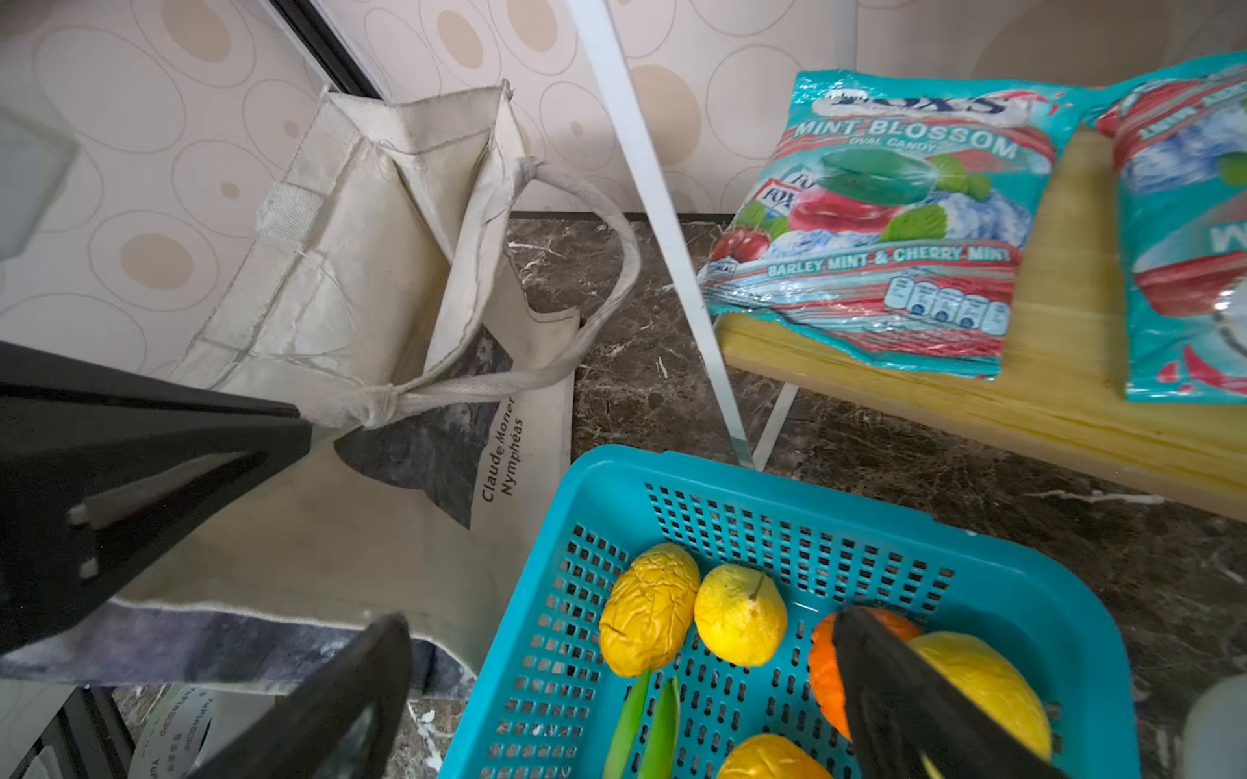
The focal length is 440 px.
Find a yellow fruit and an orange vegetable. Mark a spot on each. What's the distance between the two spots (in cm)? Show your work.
Yellow fruit: pixel (647, 615), depth ≈ 27.6 cm
Orange vegetable: pixel (825, 669), depth ≈ 23.3 cm
Gap in the image plane ≈ 9.3 cm
Depth gap = 27.6 - 23.3 = 4.3 cm
Distance = sqrt(gap in the image plane^2 + depth gap^2) = sqrt(9.3^2 + 4.3^2) = 10.2 cm
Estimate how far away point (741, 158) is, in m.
0.483
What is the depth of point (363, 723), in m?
0.080
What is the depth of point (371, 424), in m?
0.183
